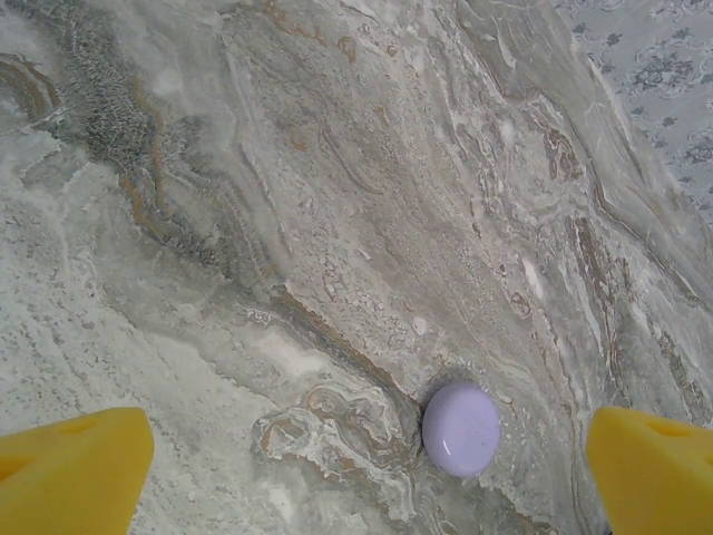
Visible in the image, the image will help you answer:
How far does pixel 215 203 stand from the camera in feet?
0.649

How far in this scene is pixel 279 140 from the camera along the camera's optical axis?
0.220 metres

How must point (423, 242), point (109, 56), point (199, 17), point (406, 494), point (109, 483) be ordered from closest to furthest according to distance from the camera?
1. point (109, 483)
2. point (109, 56)
3. point (199, 17)
4. point (406, 494)
5. point (423, 242)

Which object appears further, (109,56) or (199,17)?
(199,17)

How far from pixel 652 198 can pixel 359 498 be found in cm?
42.4

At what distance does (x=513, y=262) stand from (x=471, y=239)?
42mm

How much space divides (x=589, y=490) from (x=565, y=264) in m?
0.168

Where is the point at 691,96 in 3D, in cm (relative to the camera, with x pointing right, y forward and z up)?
(34.1, 43.7, 17.3)

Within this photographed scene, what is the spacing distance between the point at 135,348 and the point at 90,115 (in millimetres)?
96

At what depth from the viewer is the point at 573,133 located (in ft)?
1.242

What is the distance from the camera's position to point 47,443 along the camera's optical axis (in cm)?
7.2

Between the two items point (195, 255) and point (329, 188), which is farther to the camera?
point (329, 188)

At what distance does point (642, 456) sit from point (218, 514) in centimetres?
16.3

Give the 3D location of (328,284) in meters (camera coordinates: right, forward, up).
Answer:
(-0.013, 0.223, -0.009)

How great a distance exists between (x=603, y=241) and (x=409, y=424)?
25.9cm

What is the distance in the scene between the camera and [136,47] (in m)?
0.189

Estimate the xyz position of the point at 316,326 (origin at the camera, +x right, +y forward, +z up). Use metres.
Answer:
(-0.018, 0.217, -0.029)

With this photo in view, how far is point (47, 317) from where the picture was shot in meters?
0.158

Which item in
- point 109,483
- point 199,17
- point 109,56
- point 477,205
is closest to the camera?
point 109,483

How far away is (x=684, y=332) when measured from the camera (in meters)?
0.441

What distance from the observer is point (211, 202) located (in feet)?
0.645

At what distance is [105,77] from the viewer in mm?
180

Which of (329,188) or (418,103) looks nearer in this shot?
(329,188)
